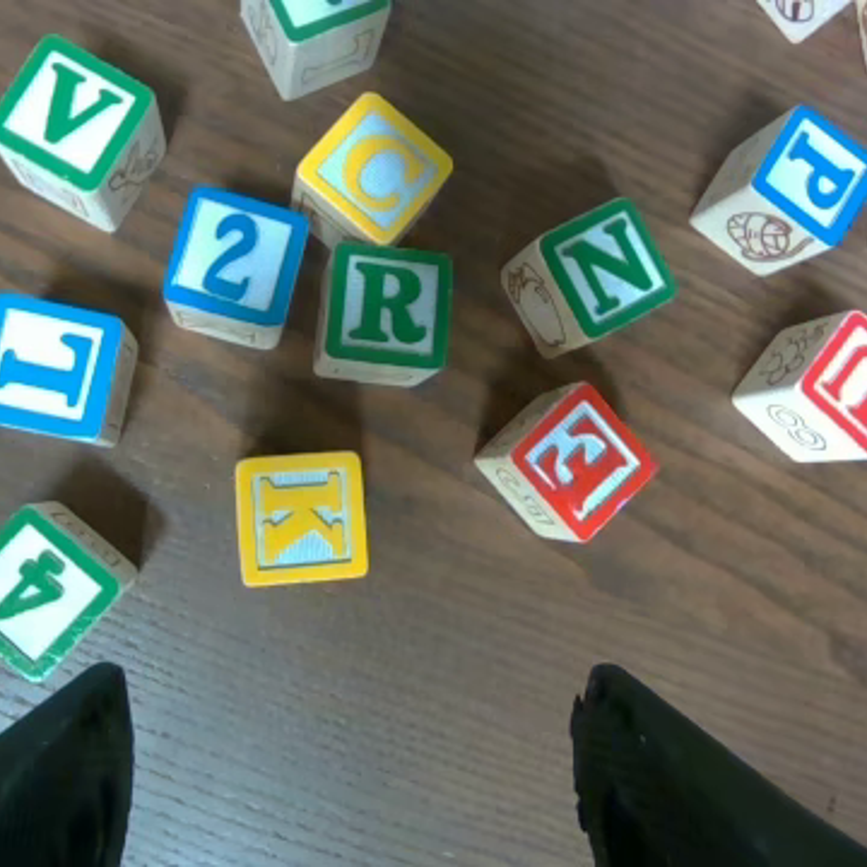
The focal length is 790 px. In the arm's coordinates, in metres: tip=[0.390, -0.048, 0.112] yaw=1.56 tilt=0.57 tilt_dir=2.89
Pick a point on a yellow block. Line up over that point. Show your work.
Yellow block: pixel (302, 490)
Where the gripper would land: (275, 599)
Offset right in the image ≈ 0.004 m
Offset up in the image ≈ 0.029 m
Image right, in the arm's axes = (cos(yaw), sin(yaw)) = (cos(1.56), sin(1.56)) = (0.011, 1.000)
Image up, in the arm's axes = (-sin(yaw), cos(yaw)) = (-1.000, 0.011)
Move = offset right × image right + offset up × image up = 0.004 × (0.011, 1.000) + 0.029 × (-1.000, 0.011) = (-0.029, 0.004) m
New position = tip + move = (0.390, -0.048) + (-0.029, 0.004) = (0.361, -0.044) m
Distance to move = √((-0.029)² + 0.004²) = 0.029 m
Lined up before moving (within 0.02 m)? 0.029 ≥ 0.02, so no
